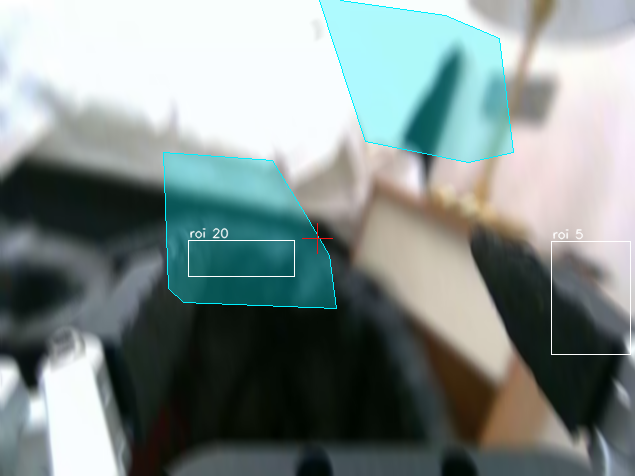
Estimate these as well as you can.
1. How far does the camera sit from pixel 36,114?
40.5 centimeters
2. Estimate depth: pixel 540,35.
72.3 centimeters
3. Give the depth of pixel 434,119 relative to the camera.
104.9 centimeters
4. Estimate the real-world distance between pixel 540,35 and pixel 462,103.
30.5 centimeters
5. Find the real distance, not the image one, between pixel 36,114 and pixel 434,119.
99.2 centimeters
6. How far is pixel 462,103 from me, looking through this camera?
102.5 centimeters
